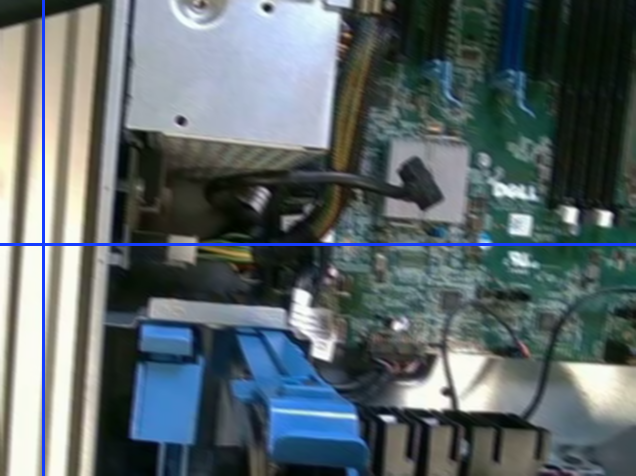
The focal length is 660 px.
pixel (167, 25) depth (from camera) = 8 in
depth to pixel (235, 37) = 8 in
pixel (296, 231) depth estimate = 11 in
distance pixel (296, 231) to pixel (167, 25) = 4 in
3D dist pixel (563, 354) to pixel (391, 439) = 6 in
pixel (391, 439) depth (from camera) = 12 in
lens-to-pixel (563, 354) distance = 16 in
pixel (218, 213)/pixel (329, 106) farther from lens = Pixel (218, 213)
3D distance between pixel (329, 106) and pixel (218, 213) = 6 in
